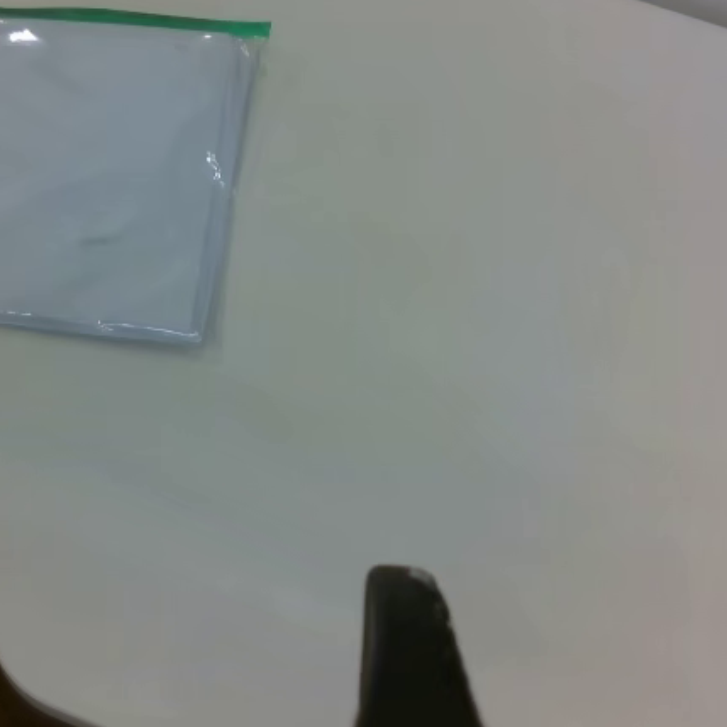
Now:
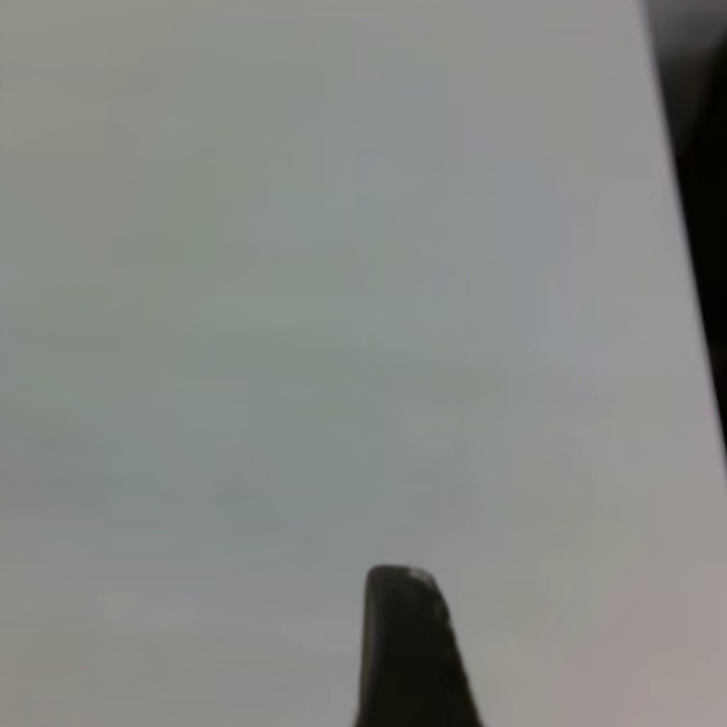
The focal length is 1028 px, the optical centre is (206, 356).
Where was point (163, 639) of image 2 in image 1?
[333, 650]
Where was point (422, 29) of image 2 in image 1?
[714, 116]
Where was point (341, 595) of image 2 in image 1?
[519, 657]
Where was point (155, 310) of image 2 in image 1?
[385, 335]
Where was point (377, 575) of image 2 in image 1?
on the gripper
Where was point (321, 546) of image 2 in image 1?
[507, 603]
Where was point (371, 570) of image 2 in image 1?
on the gripper
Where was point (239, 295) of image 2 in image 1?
[472, 338]
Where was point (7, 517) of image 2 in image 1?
[208, 495]
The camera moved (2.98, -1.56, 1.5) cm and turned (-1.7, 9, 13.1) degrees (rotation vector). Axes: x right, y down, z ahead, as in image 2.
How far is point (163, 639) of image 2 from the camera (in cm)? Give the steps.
Same point in image 1: (333, 650)
Lens distortion: small
Without the rotation = (333, 650) rotated by (1.7, -9, -13.1) degrees = (230, 597)
Shift in x = 230 - 163 = 67 px
Pixels from centre = 230 - 206 = 24 px
Depth = (focal length * move right - pixels from centre * move ahead) / shift = (1028 * 2.98 - 24 * 1.5) / 67 = (3063.44 - 36) / 67 = 3027.44 / 67 = 45.2 cm
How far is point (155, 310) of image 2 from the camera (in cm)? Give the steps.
Same point in image 1: (385, 335)
Lens distortion: small
Without the rotation = (385, 335) rotated by (1.7, -9, -13.1) degrees = (211, 284)
Shift in x = 211 - 155 = 56 px
Pixels from centre = 211 - 206 = 5 px
Depth = (focal length * move right - pixels from centre * move ahead) / shift = (1028 * 2.98 - 5 * 1.5) / 56 = (3063.44 - 7.5) / 56 = 3055.94 / 56 = 54.6 cm
